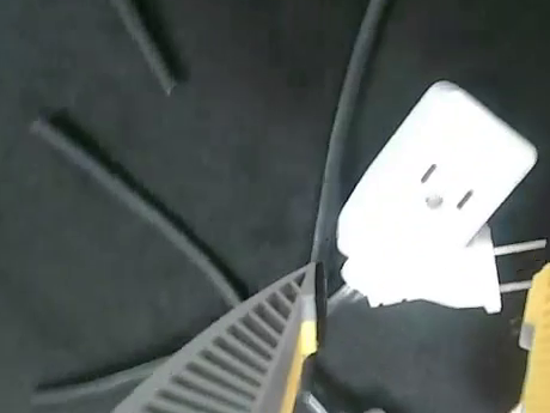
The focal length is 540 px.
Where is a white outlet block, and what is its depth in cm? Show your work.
Pixel: (441, 190)
Edges: (383, 255), (490, 113)
Size in the image = √((490 − 383)² + (255 − 113)²) = 178 px
True size ≈ 4.9 cm
Distance = focal length × true size ÷ size in the image = 540 × 4.9 ÷ 178 = 14.9 cm
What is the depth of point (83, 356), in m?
0.189
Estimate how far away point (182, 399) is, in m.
0.086
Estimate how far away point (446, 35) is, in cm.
14.3
